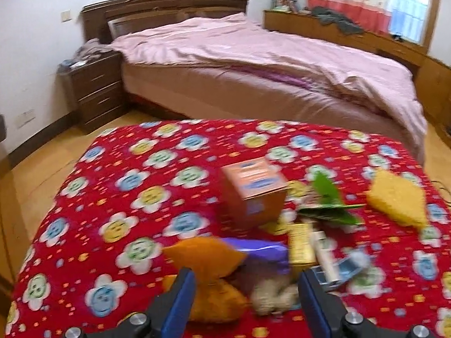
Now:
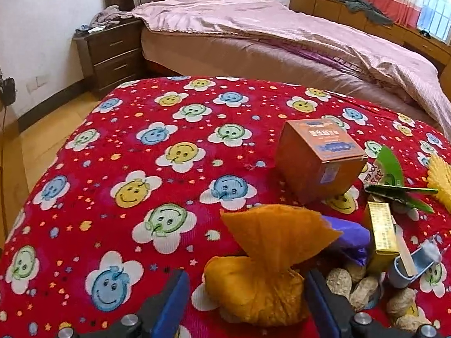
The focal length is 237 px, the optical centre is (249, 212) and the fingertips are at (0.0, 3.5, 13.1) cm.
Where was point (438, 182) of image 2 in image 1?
[378, 195]
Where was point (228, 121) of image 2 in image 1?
[188, 164]
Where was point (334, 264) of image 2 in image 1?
[264, 275]
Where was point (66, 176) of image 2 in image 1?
[64, 218]
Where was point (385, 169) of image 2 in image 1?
[320, 191]
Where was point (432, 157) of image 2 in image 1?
[379, 170]
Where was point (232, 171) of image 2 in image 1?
[189, 208]
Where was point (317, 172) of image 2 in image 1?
[242, 206]
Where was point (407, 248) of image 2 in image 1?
[333, 258]
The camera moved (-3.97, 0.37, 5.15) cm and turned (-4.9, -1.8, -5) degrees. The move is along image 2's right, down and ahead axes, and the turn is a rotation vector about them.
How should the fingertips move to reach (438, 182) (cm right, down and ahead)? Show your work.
Same point in image 1: (378, 195)
Lens distortion: too large to triangulate
Depth ≈ 19.2 cm
Right of the camera ≈ 20.2 cm
Down from the camera ≈ -3.2 cm
From the fingertips = (right, down, depth) - fingertips = (20.2, -3.2, 19.2) - (0.0, 3.5, 13.1) = (20.2, -6.7, 6.1) cm
Between the fingers? no
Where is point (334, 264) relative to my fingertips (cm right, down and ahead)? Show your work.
Same point in image 1: (264, 275)
Lens distortion: too large to triangulate
Depth ≈ 13.8 cm
Right of the camera ≈ 5.3 cm
Down from the camera ≈ 3.2 cm
From the fingertips = (right, down, depth) - fingertips = (5.3, 3.2, 13.8) - (0.0, 3.5, 13.1) = (5.3, -0.3, 0.7) cm
Between the fingers? no
